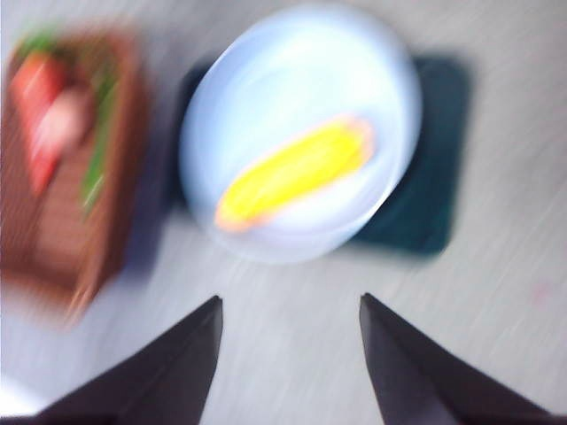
Prompt: How much reach is still needed along the approach axis to get level with the corn, in centimeters?
Response: About 17.0 cm

